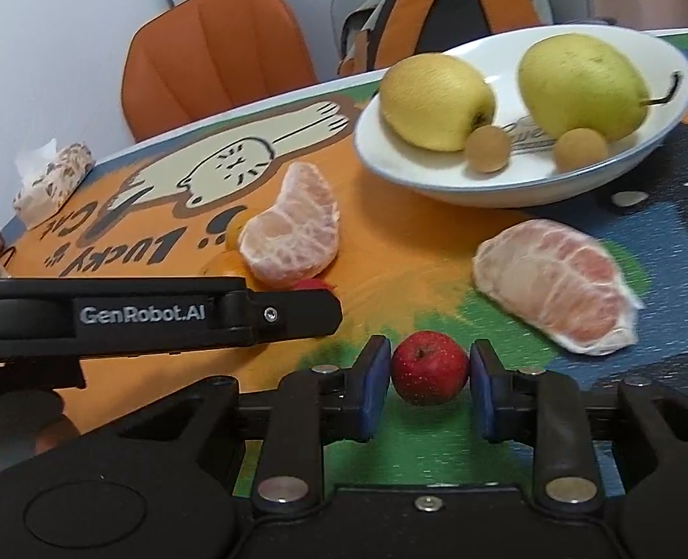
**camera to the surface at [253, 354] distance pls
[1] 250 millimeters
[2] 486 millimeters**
1

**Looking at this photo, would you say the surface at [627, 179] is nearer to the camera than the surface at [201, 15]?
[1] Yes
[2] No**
1

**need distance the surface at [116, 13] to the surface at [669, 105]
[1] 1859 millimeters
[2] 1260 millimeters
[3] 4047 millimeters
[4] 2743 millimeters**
2

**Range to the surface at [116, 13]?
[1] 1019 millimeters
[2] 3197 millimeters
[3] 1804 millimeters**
1

